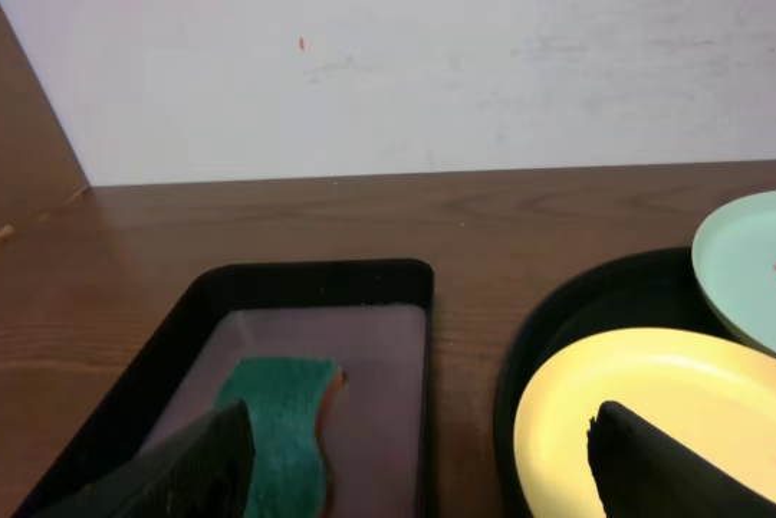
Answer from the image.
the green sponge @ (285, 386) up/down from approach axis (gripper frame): down: 117 mm
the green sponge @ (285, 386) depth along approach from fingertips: 145 mm
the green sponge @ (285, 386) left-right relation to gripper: left
